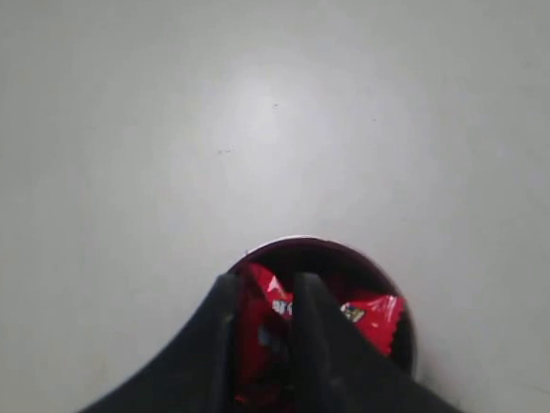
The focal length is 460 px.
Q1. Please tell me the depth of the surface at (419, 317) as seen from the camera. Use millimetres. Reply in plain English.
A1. From where the picture was taken, the surface at (419, 317) is about 209 mm away.

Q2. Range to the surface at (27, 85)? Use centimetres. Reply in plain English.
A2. The camera sees the surface at (27, 85) at a depth of 32.2 cm.

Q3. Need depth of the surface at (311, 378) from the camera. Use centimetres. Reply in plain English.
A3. Relative to the camera, the surface at (311, 378) sits at a depth of 8.6 cm.

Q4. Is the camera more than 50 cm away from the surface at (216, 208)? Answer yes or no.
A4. No.

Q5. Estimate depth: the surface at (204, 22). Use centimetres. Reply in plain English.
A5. In this image, the depth of the surface at (204, 22) is roughly 30.9 cm.

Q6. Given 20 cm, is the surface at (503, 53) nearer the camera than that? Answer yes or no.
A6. No.

